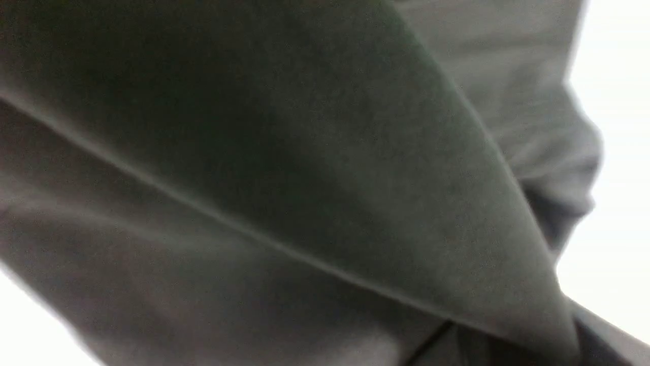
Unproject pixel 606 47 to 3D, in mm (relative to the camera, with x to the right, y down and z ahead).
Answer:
(119, -63, 202)

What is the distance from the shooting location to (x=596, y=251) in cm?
25.0

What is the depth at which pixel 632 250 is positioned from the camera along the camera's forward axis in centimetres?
25.9

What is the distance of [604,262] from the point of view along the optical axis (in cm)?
25.5

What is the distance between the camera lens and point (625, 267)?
0.262 metres

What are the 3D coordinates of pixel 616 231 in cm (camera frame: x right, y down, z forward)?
(15.2, 2.2, 25.0)

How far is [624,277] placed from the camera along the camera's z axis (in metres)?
0.265

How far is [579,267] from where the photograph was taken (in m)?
0.250

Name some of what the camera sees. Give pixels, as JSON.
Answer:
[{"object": "shirt", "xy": [304, 177]}]

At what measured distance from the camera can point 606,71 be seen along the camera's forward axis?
20.8cm

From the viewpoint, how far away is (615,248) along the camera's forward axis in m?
0.254
